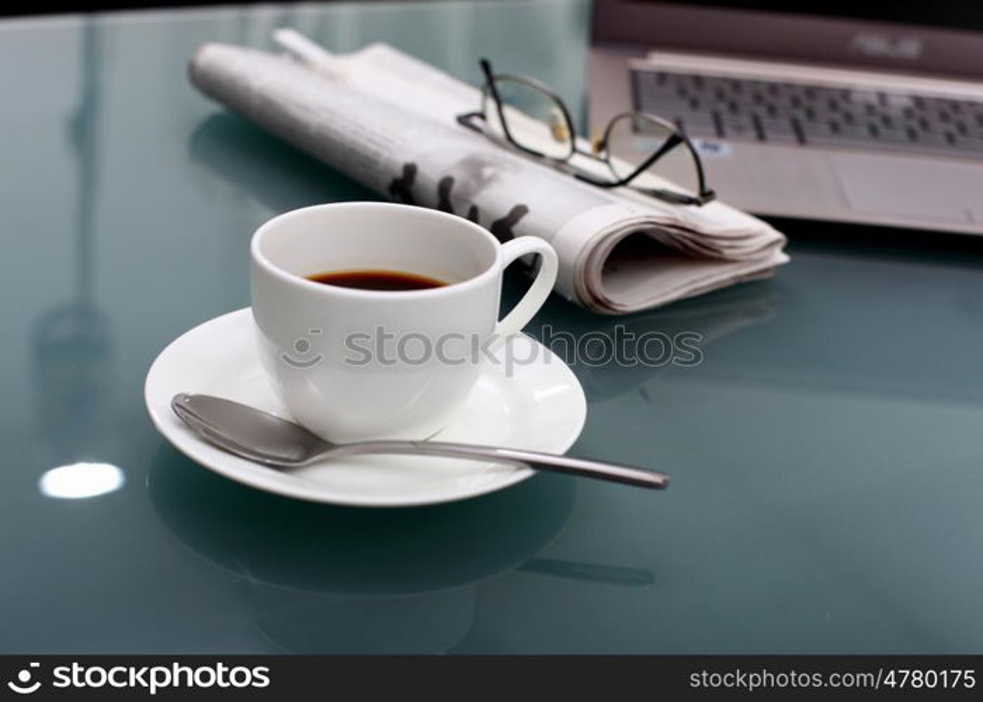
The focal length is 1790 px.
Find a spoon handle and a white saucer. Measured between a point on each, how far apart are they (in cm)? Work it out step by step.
Spoon handle: at (510, 458), depth ≈ 58.2 cm
White saucer: at (372, 480), depth ≈ 59.4 cm
Gap across the image ≈ 4.6 cm
Depth gap = 59.4 - 58.2 = 1.2 cm
Straight-line distance = sqrt(gap across the image^2 + depth gap^2) = sqrt(4.6^2 + 1.2^2) = 4.8 cm
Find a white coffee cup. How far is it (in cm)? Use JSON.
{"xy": [381, 329], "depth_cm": 57.7}
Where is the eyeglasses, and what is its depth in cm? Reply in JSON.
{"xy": [615, 146], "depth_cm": 86.4}
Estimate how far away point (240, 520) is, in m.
0.594
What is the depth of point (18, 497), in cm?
59.8
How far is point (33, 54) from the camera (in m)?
1.004
